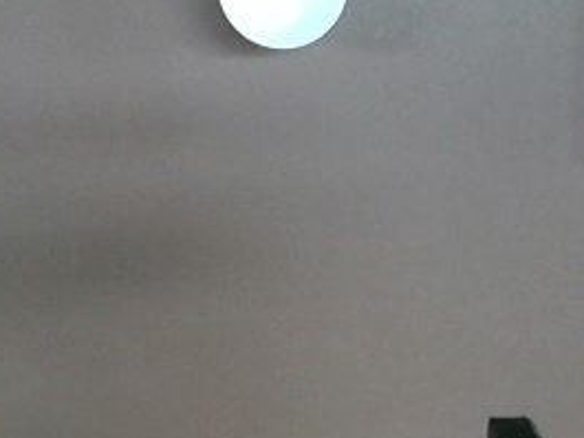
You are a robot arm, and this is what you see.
Quick one: depth of the spot at pixel x=234, y=285? Report lengths in cm. Roughly is fine. Just the number.
61
What depth does the camera see the spot at pixel x=197, y=148 at? Report lengths in cm. Roughly is fine. Just the number.
59
What distance is the spot at pixel x=448, y=432 from the camera at? Report lengths in cm. Roughly is fine. Just the number.
64
